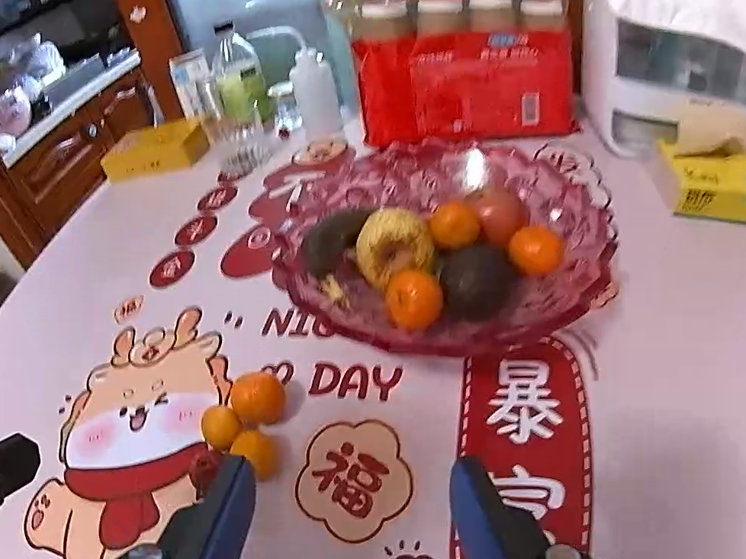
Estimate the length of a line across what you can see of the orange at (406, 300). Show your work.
Real span ≈ 4.2 cm
Edge pixels: (384, 300), (442, 300)
Span in the image = 442 - 384 = 58 px
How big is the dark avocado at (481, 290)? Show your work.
Real span ≈ 5.6 cm
Edge pixels: (465, 248), (491, 316)
Span in the image = √((491 - 465)² + (316 - 248)²) = 73 px
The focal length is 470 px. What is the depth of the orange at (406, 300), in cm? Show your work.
Depth = focal length · real span / span in the image = 470 · 4.2 / 58 = 34.0 cm
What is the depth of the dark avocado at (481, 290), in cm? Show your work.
Depth = focal length · real span / span in the image = 470 · 5.6 / 73 = 36.1 cm
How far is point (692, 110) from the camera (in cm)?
36.6
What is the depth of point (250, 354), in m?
0.395
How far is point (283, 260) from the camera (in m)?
0.357
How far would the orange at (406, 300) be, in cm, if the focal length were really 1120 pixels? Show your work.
Depth = focal length · real span / span in the image = 1120 · 4.2 / 58 = 81.1 cm
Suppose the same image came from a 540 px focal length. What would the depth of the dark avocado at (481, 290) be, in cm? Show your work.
Depth = focal length · real span / span in the image = 540 · 5.6 / 73 = 41.4 cm
